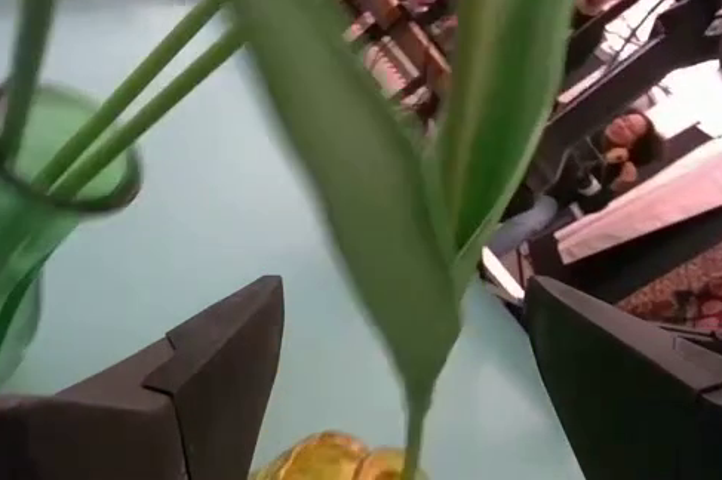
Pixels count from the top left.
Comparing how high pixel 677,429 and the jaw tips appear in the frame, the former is lower.
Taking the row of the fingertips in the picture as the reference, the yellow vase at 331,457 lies below it.
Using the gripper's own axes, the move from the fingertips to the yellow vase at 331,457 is 23 mm to the left, 89 mm down and 40 mm forward.
